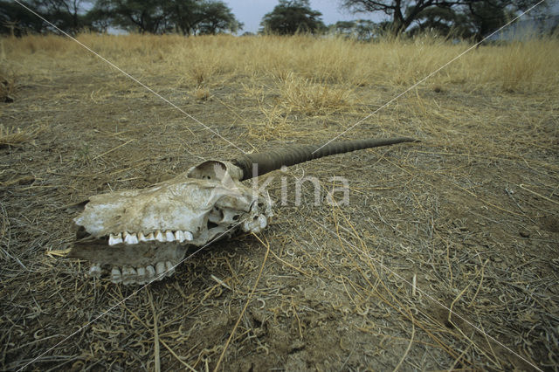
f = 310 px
The spot at pixel (530, 279) lies at roughly 49 centimetres from the camera.
Of the curved horn seen at (304, 155) and the animal skull seen at (186, 213), the one nearer the lens is the animal skull.
From where the picture was taken, the spot at pixel (425, 240) is about 58 centimetres away.
The spot at pixel (505, 304) sits 46 centimetres from the camera.
